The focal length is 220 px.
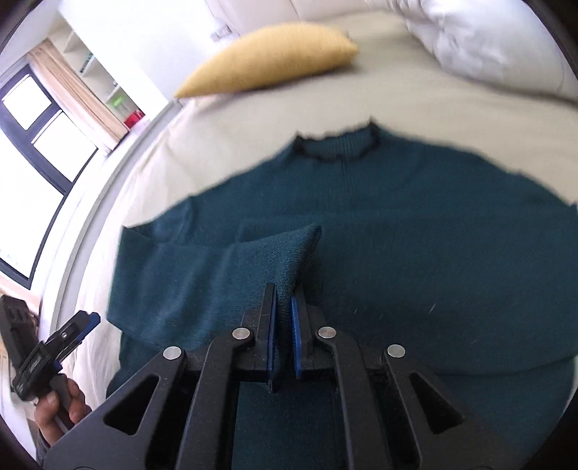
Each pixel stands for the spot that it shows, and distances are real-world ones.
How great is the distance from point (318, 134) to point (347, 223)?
14.7 cm

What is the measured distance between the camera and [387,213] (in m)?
0.170

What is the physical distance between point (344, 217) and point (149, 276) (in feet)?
0.777

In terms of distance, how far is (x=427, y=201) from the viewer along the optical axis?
16.0 cm

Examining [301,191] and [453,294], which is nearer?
[453,294]

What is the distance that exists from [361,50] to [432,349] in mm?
687

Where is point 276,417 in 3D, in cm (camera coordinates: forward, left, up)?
(12.2, 0.5, -13.7)

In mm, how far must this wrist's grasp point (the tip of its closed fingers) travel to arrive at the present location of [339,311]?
44

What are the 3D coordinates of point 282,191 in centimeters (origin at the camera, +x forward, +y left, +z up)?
(23.1, 0.1, 4.4)

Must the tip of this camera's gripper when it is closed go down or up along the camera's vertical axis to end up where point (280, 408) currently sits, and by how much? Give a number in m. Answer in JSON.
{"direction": "down", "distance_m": 0.093}

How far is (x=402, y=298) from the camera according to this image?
0.128 metres

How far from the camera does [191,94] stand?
0.470 metres

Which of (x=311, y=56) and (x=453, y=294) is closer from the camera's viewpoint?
(x=453, y=294)

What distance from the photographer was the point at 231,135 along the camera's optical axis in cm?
36.2

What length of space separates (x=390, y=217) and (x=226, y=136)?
0.323 m

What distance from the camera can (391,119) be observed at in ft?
0.746

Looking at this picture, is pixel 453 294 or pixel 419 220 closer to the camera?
pixel 453 294

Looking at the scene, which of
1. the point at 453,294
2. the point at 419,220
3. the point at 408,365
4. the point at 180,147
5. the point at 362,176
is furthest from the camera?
the point at 180,147

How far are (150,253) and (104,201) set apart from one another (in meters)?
1.297

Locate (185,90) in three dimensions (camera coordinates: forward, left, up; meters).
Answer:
(0.461, 0.262, 0.384)

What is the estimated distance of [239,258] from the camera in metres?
0.188

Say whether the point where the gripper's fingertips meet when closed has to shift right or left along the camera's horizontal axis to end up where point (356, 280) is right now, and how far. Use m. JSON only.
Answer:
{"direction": "right", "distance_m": 0.051}

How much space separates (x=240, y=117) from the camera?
15.58 inches

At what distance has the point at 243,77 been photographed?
42.3 cm

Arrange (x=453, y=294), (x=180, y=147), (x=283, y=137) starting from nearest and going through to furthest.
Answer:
(x=453, y=294) < (x=283, y=137) < (x=180, y=147)

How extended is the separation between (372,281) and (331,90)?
33.4 centimetres

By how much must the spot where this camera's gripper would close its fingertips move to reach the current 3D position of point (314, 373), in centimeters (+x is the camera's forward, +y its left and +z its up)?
(-6.4, -1.0, -1.3)
